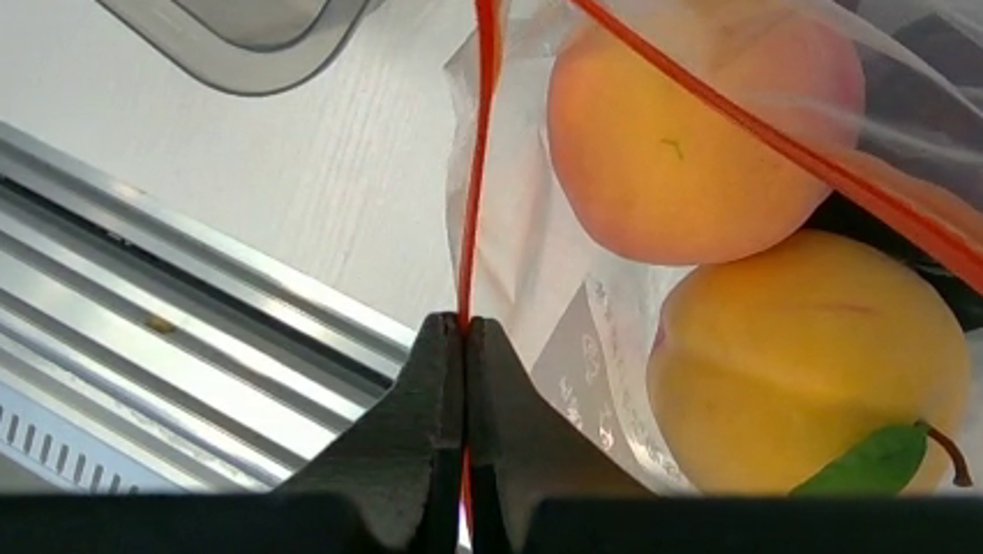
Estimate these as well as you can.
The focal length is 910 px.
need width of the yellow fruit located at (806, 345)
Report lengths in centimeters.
5.1 centimeters
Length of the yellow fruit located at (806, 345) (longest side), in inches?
3.0 inches
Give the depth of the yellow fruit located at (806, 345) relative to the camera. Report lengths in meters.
0.213 meters
